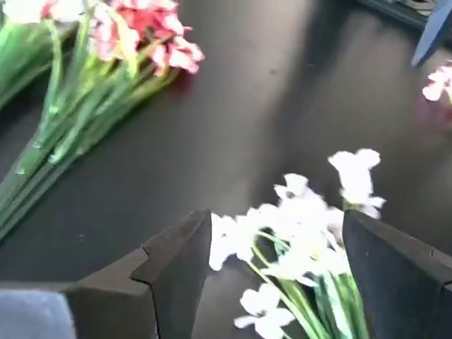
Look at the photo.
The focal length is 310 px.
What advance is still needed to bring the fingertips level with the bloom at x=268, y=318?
2.9 in.
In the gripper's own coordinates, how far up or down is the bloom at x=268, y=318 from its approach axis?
Down by 4.7 in.
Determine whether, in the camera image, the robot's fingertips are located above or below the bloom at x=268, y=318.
Above.
